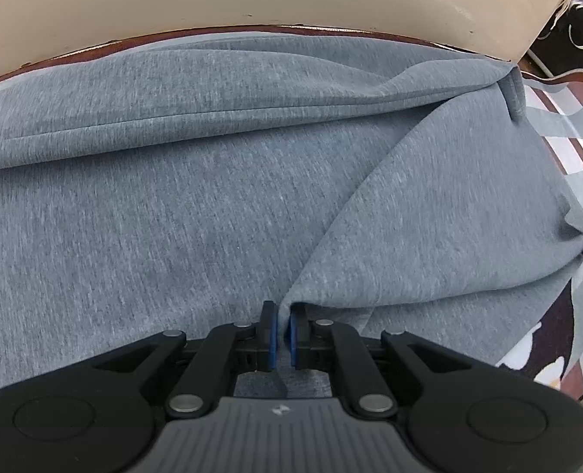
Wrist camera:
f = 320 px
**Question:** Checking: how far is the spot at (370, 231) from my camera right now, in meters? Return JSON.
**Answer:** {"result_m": 0.173}

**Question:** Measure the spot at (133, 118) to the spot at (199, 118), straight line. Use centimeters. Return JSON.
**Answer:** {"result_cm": 3.9}

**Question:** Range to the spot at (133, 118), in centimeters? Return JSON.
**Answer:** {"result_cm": 16.2}

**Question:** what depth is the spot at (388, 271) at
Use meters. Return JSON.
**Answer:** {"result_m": 0.166}

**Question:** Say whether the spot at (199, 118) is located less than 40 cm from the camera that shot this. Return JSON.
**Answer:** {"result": true}

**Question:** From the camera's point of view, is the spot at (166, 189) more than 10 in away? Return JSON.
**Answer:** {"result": false}

